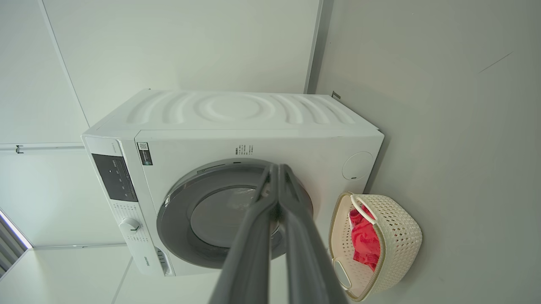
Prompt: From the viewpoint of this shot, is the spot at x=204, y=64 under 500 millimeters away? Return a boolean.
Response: false

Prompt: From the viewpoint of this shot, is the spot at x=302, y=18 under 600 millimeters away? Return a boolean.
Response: false

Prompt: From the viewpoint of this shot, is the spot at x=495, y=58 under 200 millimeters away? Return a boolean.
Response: false

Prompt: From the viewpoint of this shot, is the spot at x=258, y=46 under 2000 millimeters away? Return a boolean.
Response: true

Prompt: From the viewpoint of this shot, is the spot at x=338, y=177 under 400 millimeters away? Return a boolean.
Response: false

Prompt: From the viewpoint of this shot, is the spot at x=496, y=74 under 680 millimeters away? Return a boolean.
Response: true

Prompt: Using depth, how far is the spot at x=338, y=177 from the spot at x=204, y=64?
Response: roughly 775 millimeters

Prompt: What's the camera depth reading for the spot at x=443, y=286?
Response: Looks like 435 millimeters.

